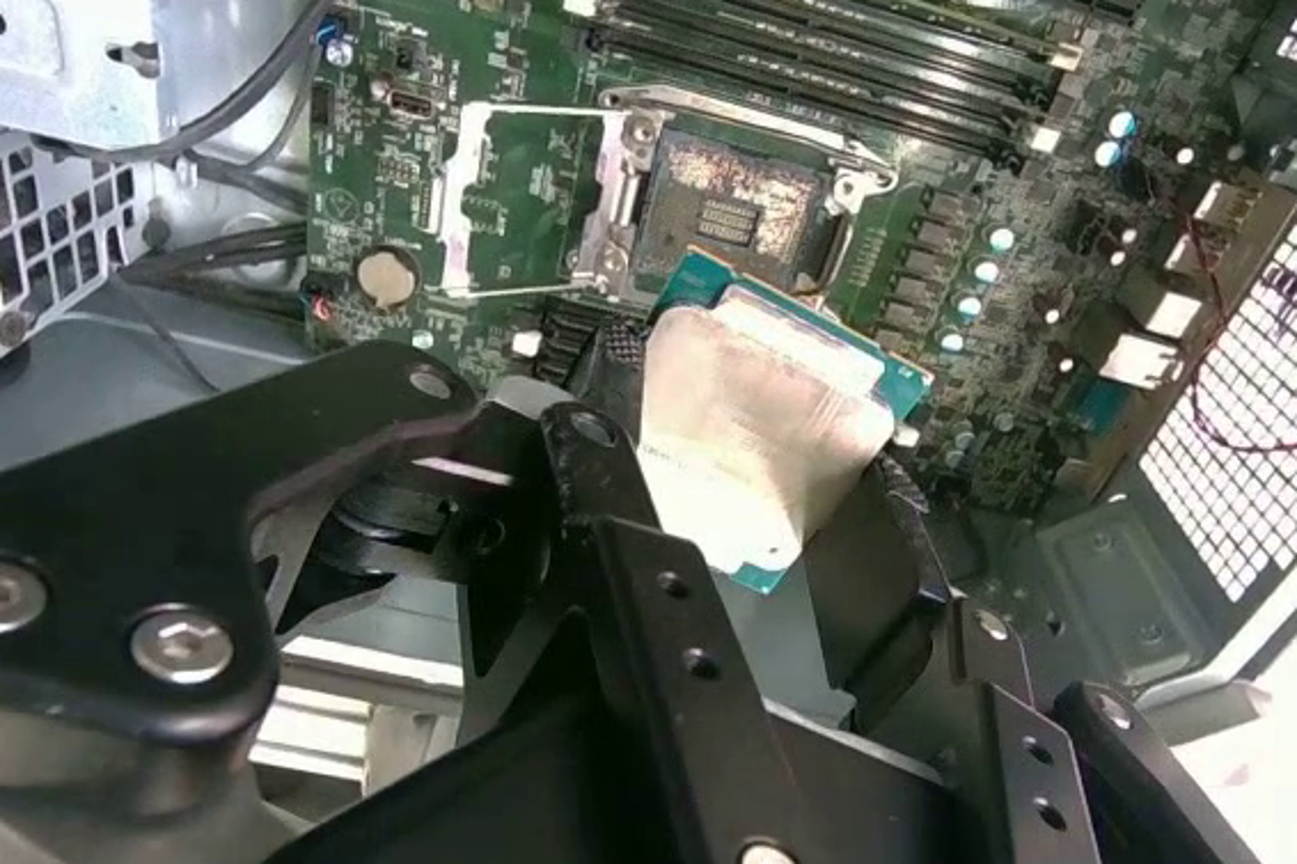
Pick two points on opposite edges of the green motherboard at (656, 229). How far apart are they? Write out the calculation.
Physical size ~ 29.8 cm
Edge pixels: (310, 229), (1169, 229)
Size in pixels = 1169 - 310 = 859 px
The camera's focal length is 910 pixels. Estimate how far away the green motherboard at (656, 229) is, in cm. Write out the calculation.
Distance from the camera = focal length * physical size / size in pixels = 910 * 29.8 / 859 = 31.6 cm
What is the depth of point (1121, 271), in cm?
32.0
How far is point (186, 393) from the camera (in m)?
0.313
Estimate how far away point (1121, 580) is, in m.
0.297
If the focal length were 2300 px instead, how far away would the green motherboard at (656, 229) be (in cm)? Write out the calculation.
Distance from the camera = focal length * physical size / size in pixels = 2300 * 29.8 / 859 = 79.8 cm
